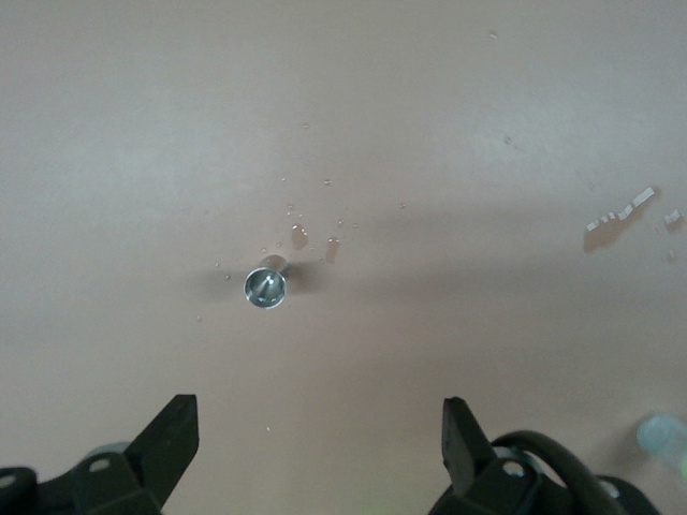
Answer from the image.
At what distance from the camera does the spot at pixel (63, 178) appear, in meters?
approx. 0.544 meters
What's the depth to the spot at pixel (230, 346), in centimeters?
approx. 60.4 centimeters
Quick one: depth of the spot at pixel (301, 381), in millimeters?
approx. 623 millimeters
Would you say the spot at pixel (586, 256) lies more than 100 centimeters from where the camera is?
no
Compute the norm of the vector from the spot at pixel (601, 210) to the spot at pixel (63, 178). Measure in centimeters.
approx. 76.1 centimeters
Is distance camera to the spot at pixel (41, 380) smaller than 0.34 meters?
no
